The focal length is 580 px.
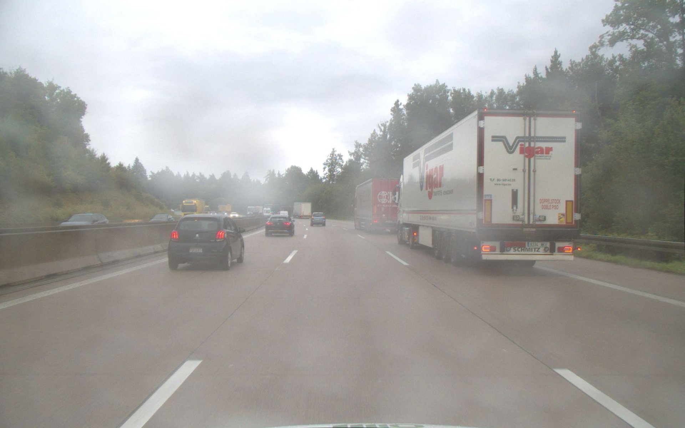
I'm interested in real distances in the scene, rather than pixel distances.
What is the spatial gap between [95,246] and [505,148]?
37.3 feet

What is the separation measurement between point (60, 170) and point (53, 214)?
16948mm

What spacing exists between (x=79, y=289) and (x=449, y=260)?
26.4 ft

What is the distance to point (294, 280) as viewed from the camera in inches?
518

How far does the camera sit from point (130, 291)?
1106 cm

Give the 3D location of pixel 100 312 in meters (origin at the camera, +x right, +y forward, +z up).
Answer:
(-3.83, 8.88, -1.50)

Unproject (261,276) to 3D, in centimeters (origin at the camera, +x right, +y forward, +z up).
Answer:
(-210, 1397, -153)

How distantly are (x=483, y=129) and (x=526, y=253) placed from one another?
2.95 meters

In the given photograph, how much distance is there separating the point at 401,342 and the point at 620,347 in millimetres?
2556

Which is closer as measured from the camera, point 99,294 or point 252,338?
point 252,338

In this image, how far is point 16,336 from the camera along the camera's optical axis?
713cm

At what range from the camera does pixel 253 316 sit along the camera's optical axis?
8.65 m

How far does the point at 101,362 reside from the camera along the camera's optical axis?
5.95 metres

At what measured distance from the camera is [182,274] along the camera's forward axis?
1370 centimetres

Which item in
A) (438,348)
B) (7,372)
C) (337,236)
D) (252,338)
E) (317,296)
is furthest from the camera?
(337,236)

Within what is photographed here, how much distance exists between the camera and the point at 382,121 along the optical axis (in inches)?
1613

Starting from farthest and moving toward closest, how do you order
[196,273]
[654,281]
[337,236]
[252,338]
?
[337,236] → [196,273] → [654,281] → [252,338]

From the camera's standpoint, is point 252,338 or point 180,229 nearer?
point 252,338

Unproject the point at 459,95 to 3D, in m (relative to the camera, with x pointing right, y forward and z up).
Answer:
(2.58, 13.38, 2.55)

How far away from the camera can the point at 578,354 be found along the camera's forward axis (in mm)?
6329

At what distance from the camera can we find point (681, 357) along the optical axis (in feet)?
20.5

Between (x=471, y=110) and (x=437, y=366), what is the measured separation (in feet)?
28.6

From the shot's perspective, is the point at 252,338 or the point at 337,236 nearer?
the point at 252,338
